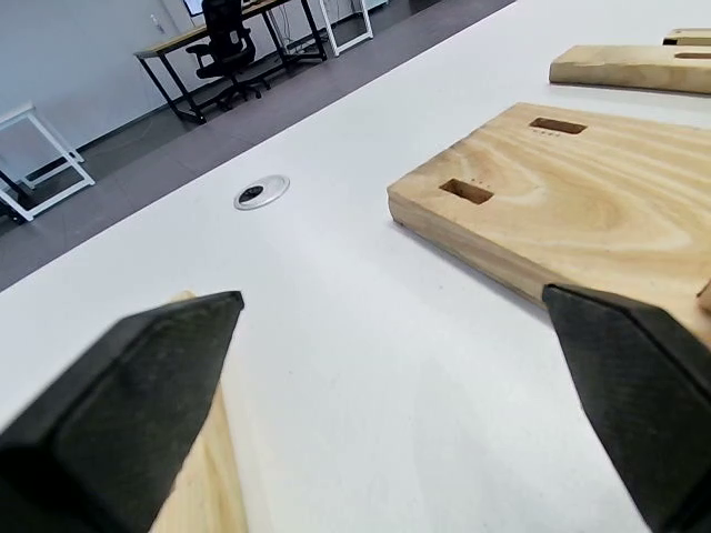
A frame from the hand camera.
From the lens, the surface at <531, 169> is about 215 millimeters away.
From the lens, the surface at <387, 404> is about 164 millimeters away.
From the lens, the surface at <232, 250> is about 296 millimeters away.
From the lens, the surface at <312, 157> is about 386 millimeters away.
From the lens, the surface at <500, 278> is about 189 millimeters away.
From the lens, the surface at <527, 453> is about 135 millimeters away.
